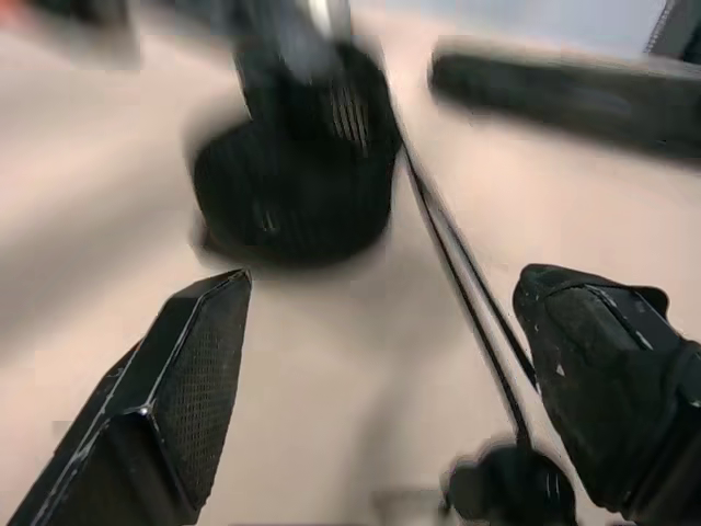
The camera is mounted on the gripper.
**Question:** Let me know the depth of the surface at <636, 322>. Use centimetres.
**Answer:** I'd say 6.6 centimetres.

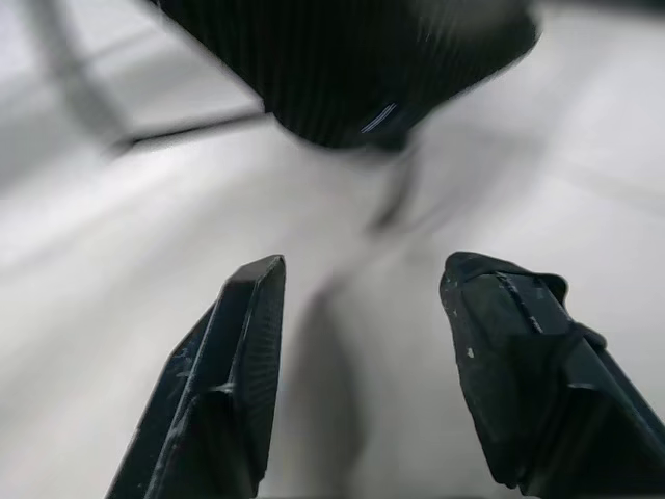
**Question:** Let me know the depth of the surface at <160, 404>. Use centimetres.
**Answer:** I'd say 5.9 centimetres.

